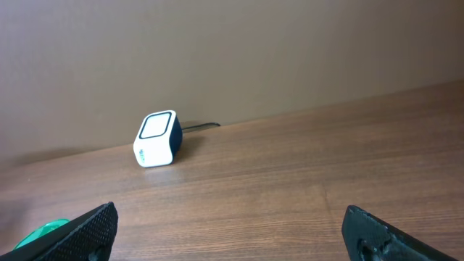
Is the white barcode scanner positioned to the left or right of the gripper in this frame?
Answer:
left
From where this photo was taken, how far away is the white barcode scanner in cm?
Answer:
51.1 cm
